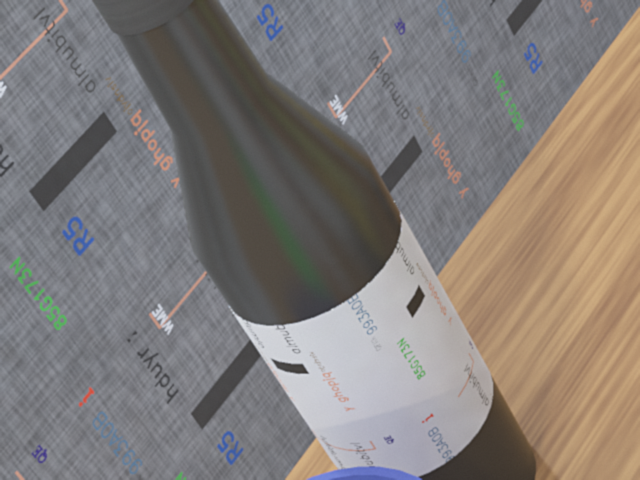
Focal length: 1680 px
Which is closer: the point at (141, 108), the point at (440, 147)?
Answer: the point at (141, 108)
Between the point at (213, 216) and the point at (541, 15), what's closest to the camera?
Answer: the point at (213, 216)
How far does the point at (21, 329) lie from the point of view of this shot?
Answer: 0.851 metres
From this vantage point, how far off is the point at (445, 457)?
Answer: 0.531 metres
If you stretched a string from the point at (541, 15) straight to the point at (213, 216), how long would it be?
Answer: 0.682 metres
